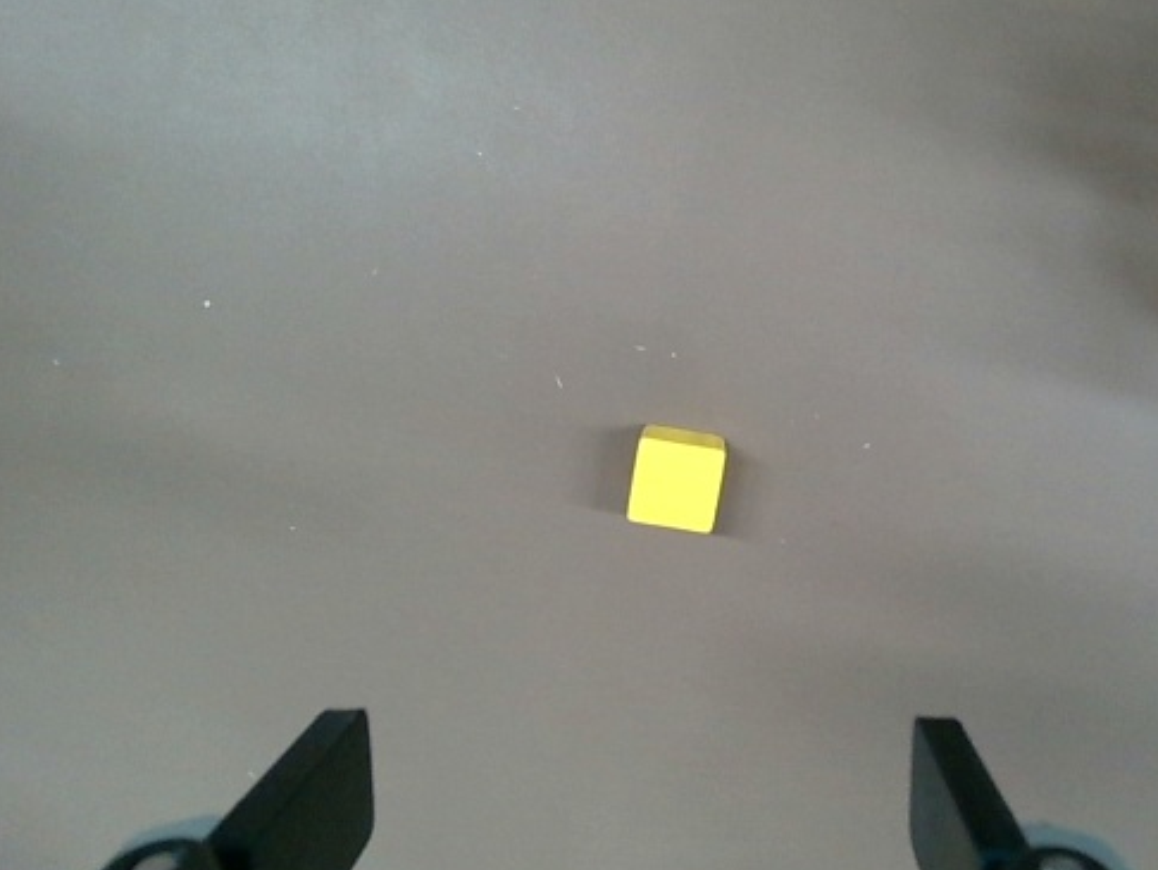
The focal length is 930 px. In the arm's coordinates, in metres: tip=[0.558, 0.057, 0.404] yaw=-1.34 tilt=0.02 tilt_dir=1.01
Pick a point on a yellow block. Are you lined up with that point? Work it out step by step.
Yellow block: at (682, 465)
Spot straight below the gripper: (693, 441)
Gap right in the picture ≈ -0.006 m
Gap up in the picture ≈ -0.013 m
Picture right, in the arm's axes = (cos(yaw), sin(yaw)) = (cos(-1.34), sin(-1.34)) = (0.229, -0.973)
Picture up, in the arm's axes = (-sin(yaw), cos(yaw)) = (0.973, 0.229)
Move = gap right × picture right + gap up × picture up = -0.006 × (0.229, -0.973) + (-0.013) × (0.973, 0.229) = (-0.014, 0.003) m
New position = tip + move = (0.558, 0.057) + (-0.014, 0.003) = (0.544, 0.060) m
Length of the move = √((-0.014)² + 0.003²) = 0.014 m
Lined up (within 0.02 m)? 0.014 < 0.02, so yes
